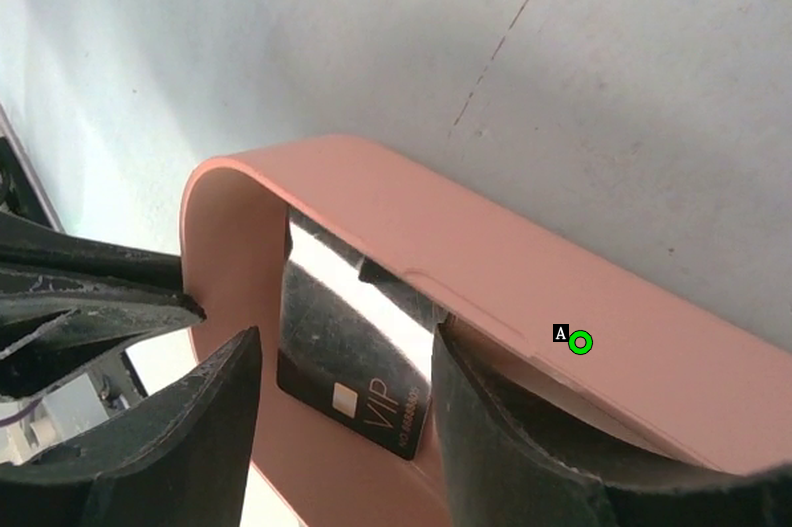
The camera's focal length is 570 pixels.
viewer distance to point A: 86 millimeters
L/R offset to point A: right: 36 millimeters
